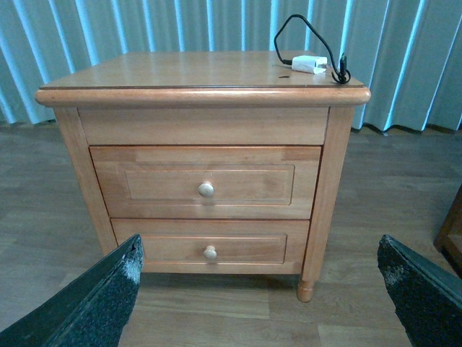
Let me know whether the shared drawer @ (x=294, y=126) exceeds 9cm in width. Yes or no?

no

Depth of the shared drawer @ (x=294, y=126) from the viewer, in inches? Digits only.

17.1

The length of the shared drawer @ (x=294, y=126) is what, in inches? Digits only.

14.7

